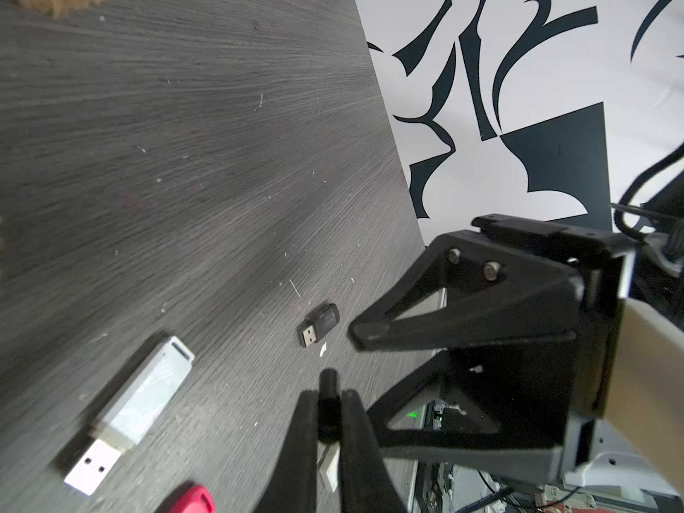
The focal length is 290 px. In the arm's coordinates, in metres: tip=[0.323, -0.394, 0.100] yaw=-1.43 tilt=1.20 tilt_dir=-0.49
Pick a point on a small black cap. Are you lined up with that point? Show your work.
Small black cap: at (327, 385)
Where the gripper would land, going straight down: (182, 398)
Offset right in the picture ≈ -0.007 m (as if seen from straight overhead; perspective puts the point's pixel right of the landing spot)
Offset up in the picture ≈ 0.007 m
Picture right, in the arm's axes = (cos(yaw), sin(yaw)) = (cos(-1.43), sin(-1.43)) = (0.140, -0.990)
Picture up, in the arm's axes = (-sin(yaw), cos(yaw)) = (0.990, 0.140)
Move = offset right * picture right + offset up * picture up = -0.007 * (0.140, -0.990) + 0.007 * (0.990, 0.140) = (0.006, 0.008) m
Goal = tip + move = (0.323, -0.394) + (0.006, 0.008) = (0.329, -0.386) m
Length of the move = sqrt(0.006^2 + 0.008^2) = 0.010 m
Lined up (within 0.02 m)? 0.010 < 0.02, so yes
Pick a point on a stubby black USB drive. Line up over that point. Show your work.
Stubby black USB drive: at (320, 330)
Where the gripper would land, going straight down: (182, 398)
Offset right in the picture ≈ 0.104 m
Offset up in the picture ≈ 0.039 m
Picture right, in the arm's axes = (cos(yaw), sin(yaw)) = (cos(-1.43), sin(-1.43)) = (0.140, -0.990)
Picture up, in the arm's axes = (-sin(yaw), cos(yaw)) = (0.990, 0.140)
Move = offset right * picture right + offset up * picture up = 0.104 * (0.140, -0.990) + 0.039 * (0.990, 0.140) = (0.053, -0.097) m
Goal = tip + move = (0.323, -0.394) + (0.053, -0.097) = (0.376, -0.491) m
Length of the move = sqrt(0.053^2 + (-0.097)^2) = 0.111 m
Lined up to begin with (within 0.02 m)? 0.111 >= 0.02, so no
